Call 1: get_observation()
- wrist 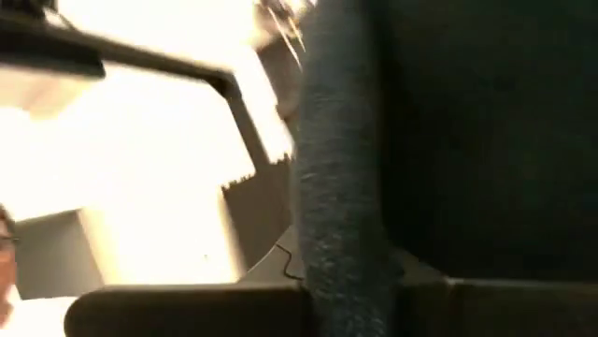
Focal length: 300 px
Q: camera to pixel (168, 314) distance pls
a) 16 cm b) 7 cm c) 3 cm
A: c
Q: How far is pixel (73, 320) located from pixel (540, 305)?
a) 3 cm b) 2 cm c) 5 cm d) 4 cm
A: c
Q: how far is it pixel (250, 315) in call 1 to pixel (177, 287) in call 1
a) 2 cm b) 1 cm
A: b
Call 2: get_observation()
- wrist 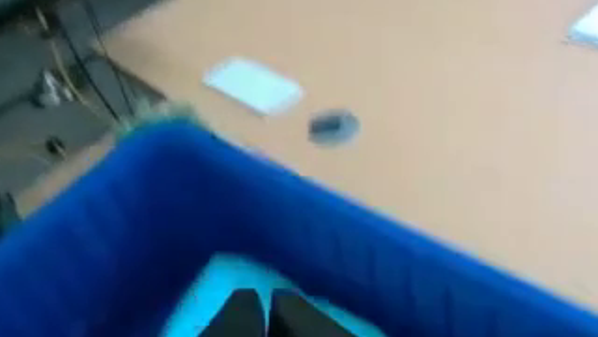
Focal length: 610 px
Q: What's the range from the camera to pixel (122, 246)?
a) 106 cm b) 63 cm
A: b
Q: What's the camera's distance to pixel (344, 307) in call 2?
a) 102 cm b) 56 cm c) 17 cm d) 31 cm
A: b
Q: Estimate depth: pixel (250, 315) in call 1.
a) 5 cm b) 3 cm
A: b
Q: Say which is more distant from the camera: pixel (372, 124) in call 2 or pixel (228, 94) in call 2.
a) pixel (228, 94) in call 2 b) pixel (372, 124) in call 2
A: a
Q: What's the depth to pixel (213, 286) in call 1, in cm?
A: 3 cm
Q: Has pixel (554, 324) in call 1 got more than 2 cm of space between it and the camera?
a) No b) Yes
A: b
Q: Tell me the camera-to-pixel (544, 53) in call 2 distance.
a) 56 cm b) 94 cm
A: b
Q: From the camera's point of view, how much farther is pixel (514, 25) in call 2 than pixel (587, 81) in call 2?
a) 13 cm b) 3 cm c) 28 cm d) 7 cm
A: a
